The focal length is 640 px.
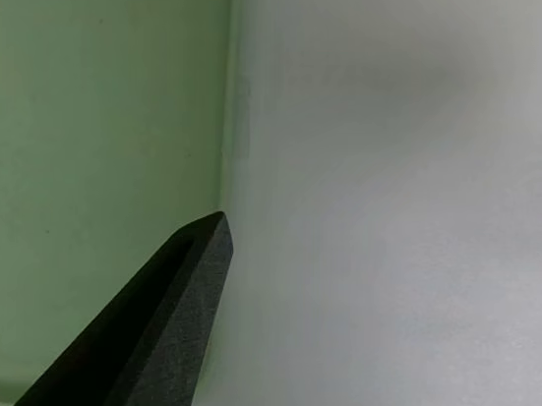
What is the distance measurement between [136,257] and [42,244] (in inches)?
1.50

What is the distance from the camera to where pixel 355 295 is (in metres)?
0.27

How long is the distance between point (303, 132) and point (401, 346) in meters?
0.10

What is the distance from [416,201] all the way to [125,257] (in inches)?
4.81

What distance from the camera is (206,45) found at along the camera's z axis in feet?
0.88

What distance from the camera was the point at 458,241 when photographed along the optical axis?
25.7cm

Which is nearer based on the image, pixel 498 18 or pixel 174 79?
pixel 498 18

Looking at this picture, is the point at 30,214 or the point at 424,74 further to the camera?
the point at 30,214

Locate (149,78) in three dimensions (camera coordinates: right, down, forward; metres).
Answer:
(-0.045, -0.048, 0.274)

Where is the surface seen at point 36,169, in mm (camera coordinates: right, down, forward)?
(-91, -12, 285)

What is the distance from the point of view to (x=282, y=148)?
0.879 ft

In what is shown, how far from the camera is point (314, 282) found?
26.9cm

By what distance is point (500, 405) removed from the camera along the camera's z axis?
0.26 m

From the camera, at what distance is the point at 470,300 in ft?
0.84

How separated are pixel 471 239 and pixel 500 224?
0.01 meters

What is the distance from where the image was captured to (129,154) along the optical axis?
278mm

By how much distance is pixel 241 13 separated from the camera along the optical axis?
0.876 feet

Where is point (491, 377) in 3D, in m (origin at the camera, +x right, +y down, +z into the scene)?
(0.094, 0.075, 0.257)

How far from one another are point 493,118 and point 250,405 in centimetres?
15.9

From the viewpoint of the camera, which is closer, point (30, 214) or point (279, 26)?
point (279, 26)

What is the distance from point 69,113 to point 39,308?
8.1 centimetres
